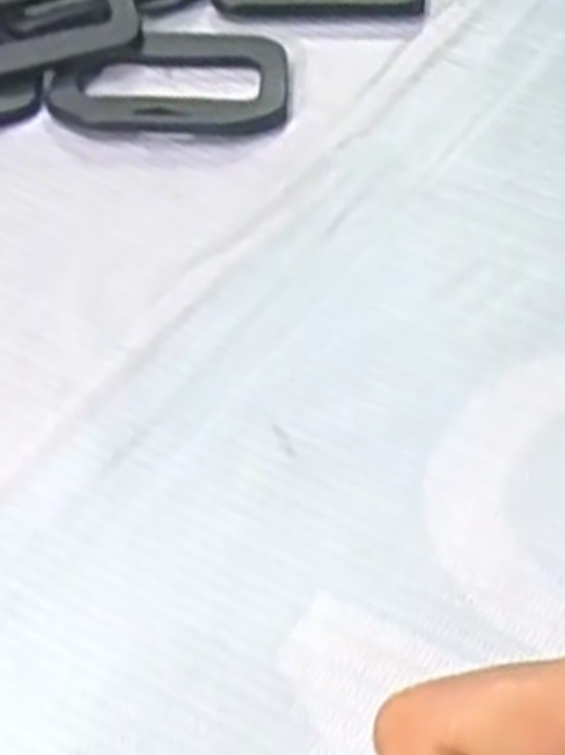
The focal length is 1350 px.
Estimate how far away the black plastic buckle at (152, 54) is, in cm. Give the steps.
Endpoints: (51, 81), (290, 89)
Actual size ≈ 6.2 cm
Size in the image = √((290 - 51)² + (89 - 81)²) = 239 px
Depth = focal length × actual size / size in the image = 1350 × 6.2 / 239 = 35.0 cm
